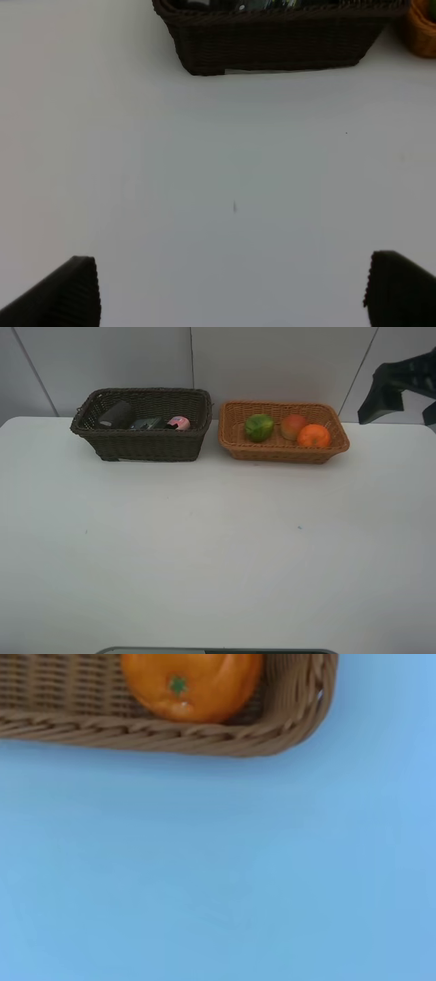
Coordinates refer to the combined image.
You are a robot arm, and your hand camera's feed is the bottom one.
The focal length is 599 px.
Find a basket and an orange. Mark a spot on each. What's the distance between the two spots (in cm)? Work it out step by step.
Basket: pixel (95, 734), depth ≈ 33.4 cm
Orange: pixel (188, 678), depth ≈ 33.3 cm
Gap across the image ≈ 6.0 cm
Depth gap = 33.4 − 33.3 = 0.1 cm
Total distance = √(gap across the image² + depth gap²) = √(6.0² + 0.1²) = 6.0 cm
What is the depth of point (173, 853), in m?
0.377
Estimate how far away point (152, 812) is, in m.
0.381
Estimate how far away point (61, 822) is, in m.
0.385
